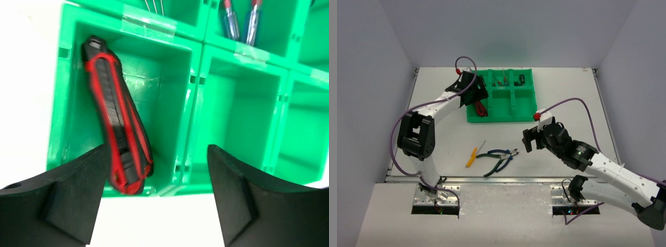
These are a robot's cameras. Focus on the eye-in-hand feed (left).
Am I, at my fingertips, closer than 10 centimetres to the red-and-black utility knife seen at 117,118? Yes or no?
yes

